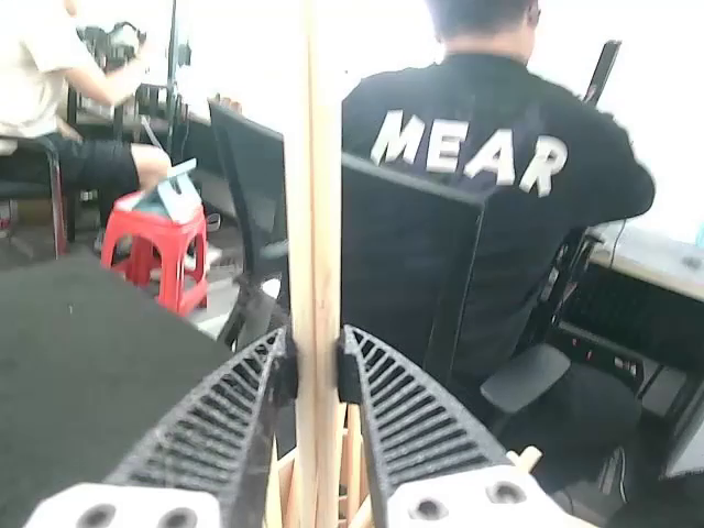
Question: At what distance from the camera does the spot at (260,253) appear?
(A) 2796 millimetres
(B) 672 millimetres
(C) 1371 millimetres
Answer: B

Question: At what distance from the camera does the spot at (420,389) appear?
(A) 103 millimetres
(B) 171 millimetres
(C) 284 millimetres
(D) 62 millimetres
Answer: A

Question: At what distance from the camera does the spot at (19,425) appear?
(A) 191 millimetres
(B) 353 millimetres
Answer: B

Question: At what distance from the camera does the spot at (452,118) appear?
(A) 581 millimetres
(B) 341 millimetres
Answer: A

